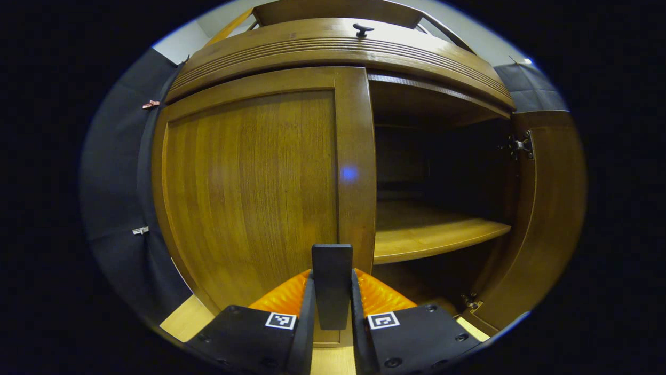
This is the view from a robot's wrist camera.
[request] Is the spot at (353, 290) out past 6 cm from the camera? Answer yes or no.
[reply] Yes.
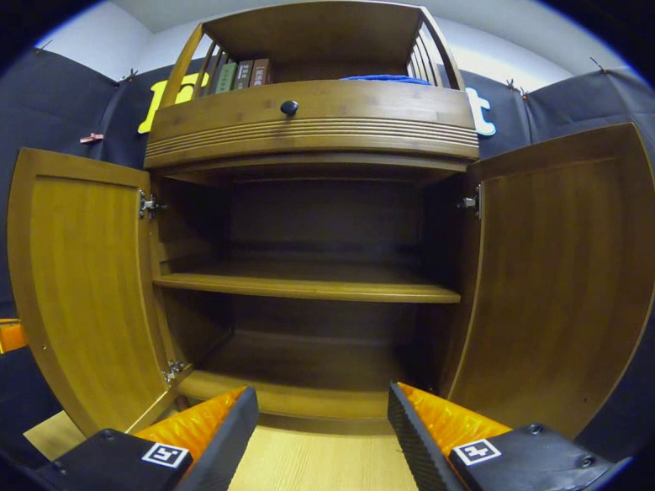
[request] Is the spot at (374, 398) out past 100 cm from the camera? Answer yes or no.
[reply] No.
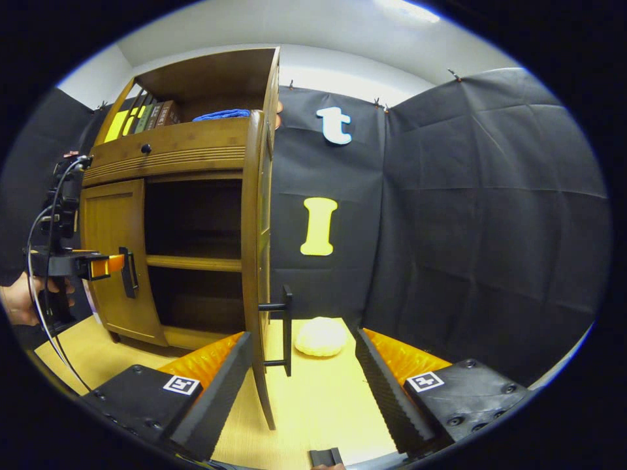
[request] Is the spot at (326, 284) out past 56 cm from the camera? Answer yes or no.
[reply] Yes.
